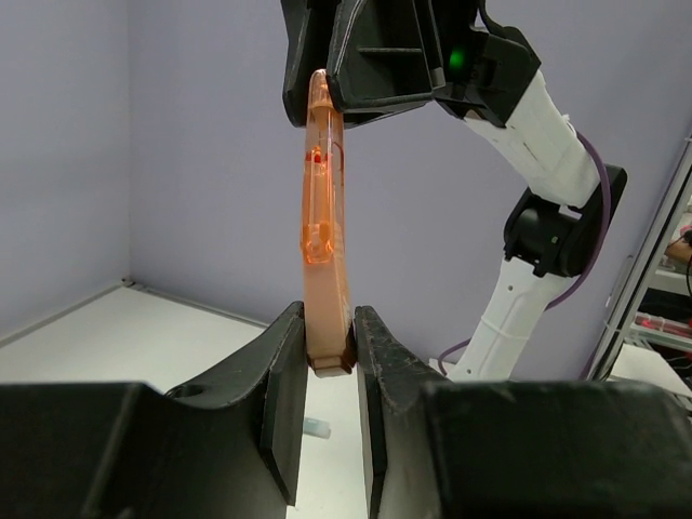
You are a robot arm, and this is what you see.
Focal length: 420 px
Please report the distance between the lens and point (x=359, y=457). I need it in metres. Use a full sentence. Along the camera's viewing axis, point (x=359, y=457) is 0.617 metres out.
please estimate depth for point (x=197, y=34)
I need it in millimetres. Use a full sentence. Looking through the camera, point (x=197, y=34) is about 794 millimetres away.
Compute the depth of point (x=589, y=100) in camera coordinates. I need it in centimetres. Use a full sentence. The camera is separated from point (x=589, y=100) by 67.8 centimetres.
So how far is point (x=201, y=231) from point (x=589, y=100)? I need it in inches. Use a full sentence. The Euclidean distance from point (x=201, y=231) to point (x=589, y=100) measures 30.8 inches.
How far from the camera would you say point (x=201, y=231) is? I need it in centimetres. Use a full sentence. The camera sees point (x=201, y=231) at a depth of 93.1 centimetres.
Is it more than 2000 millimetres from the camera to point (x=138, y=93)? no
